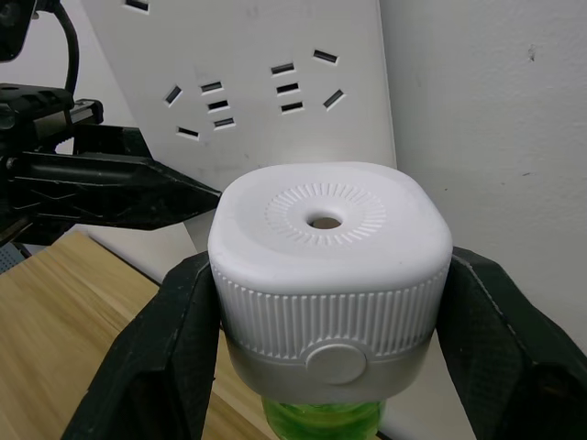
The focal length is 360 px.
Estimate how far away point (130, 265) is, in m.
0.505
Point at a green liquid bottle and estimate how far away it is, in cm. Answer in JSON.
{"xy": [316, 417], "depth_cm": 9.5}
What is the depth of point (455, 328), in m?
0.080
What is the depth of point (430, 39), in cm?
13.5
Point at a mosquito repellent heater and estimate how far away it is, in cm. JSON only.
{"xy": [329, 274], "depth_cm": 6.8}
